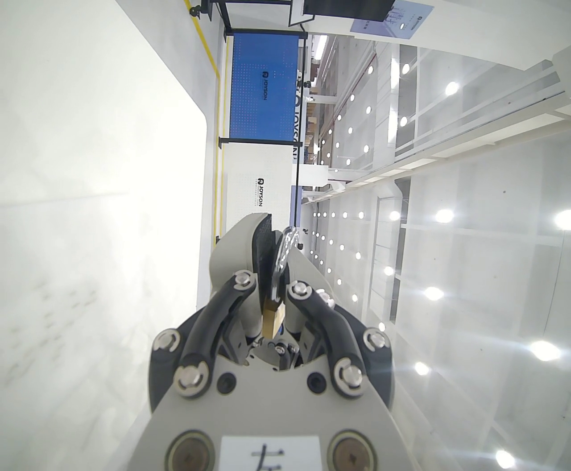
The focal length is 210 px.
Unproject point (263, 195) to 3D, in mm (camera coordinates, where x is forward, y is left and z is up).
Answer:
(3077, 198, 580)

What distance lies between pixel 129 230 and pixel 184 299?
0.939ft

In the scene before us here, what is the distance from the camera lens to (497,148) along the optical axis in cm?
409.9

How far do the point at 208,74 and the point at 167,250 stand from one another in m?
2.728

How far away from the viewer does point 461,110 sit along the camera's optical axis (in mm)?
4323

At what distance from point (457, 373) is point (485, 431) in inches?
50.58

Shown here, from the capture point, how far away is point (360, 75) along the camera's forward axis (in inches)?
290.74

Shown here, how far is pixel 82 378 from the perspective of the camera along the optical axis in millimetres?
220

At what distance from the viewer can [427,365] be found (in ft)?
18.496

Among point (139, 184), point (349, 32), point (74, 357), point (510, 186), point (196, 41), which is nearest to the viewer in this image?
point (74, 357)

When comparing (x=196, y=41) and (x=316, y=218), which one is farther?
(x=316, y=218)

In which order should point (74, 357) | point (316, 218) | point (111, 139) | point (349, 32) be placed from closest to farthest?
point (74, 357)
point (111, 139)
point (349, 32)
point (316, 218)

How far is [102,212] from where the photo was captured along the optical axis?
23.7cm

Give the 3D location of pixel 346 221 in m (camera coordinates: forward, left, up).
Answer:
(9.014, -2.925, 0.590)

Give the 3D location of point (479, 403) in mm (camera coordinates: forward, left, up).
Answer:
(4283, -4564, -3780)

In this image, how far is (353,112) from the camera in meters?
8.076

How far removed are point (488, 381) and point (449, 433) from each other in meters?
1.972

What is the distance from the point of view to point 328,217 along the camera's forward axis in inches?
388.63

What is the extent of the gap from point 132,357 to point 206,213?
2599mm

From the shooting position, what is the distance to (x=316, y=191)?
9.784 m

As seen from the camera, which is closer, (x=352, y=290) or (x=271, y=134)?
(x=271, y=134)

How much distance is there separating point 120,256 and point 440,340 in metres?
7.243

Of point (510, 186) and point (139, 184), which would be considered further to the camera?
point (510, 186)
